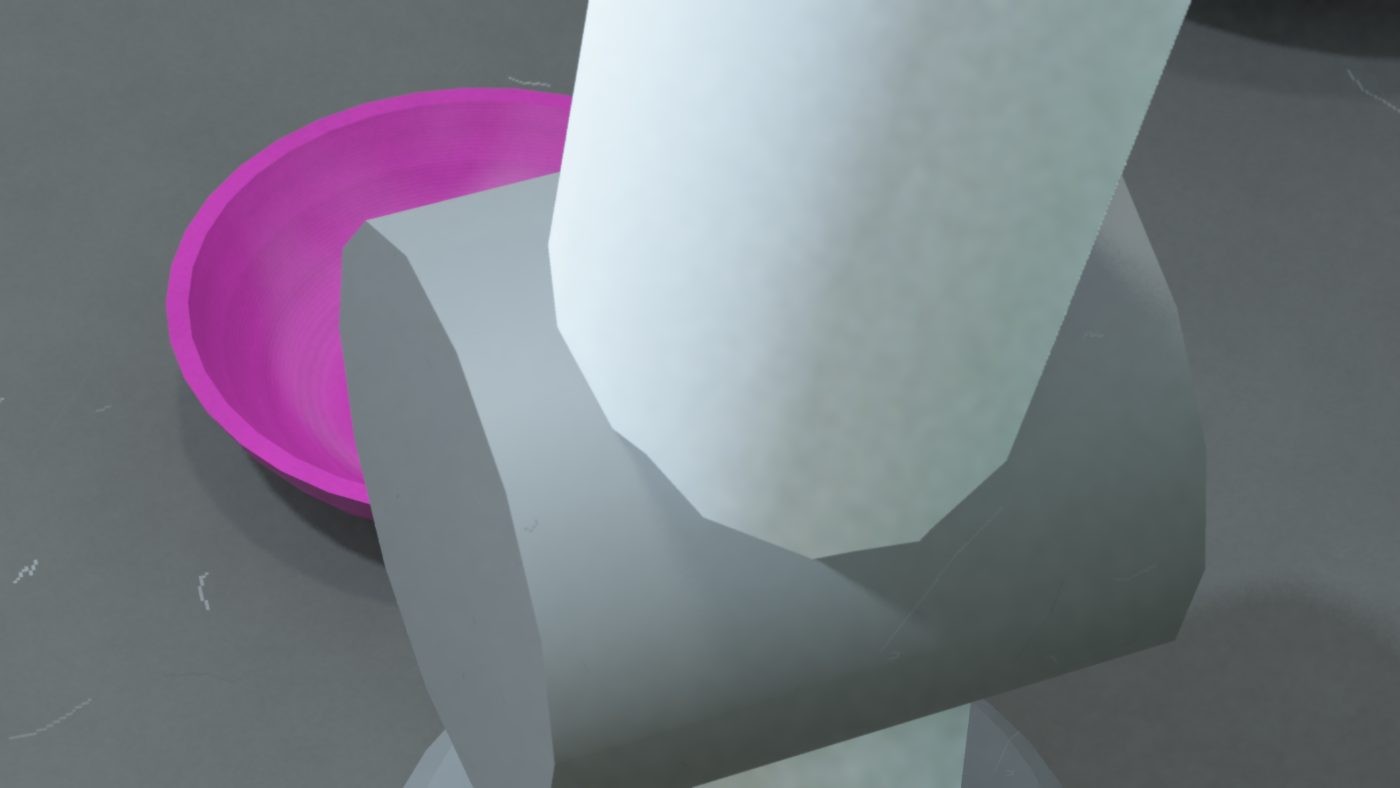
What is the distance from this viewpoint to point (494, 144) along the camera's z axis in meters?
0.54

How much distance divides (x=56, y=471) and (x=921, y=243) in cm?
24.2

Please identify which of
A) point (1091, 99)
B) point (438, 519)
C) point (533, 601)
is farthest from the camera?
point (438, 519)

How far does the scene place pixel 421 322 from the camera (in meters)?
0.35

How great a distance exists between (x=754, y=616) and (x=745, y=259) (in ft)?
0.17

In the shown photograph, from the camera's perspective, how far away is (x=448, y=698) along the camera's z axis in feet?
1.27

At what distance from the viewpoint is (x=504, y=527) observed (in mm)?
343

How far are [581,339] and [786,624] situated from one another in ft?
0.11

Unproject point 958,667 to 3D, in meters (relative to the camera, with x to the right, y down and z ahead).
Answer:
(0.025, 0.027, 0.365)

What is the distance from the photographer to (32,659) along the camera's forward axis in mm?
493

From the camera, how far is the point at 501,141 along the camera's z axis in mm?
543

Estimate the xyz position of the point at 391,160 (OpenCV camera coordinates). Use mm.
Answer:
(-45, -34, 541)

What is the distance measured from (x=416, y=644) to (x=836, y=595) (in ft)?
0.20

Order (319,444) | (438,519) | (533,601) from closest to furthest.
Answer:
1. (533,601)
2. (438,519)
3. (319,444)

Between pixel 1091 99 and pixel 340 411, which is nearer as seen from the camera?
pixel 1091 99

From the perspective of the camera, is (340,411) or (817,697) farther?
(340,411)

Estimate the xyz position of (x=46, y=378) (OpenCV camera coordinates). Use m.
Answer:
(-0.093, -0.002, 0.531)

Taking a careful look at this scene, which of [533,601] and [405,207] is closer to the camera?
[533,601]

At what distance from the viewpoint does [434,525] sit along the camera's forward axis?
1.218ft

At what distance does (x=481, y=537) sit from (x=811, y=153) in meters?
0.07

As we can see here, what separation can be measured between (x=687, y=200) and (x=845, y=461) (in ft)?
0.12

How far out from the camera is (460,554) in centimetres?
36.4

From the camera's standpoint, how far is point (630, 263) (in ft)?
1.06
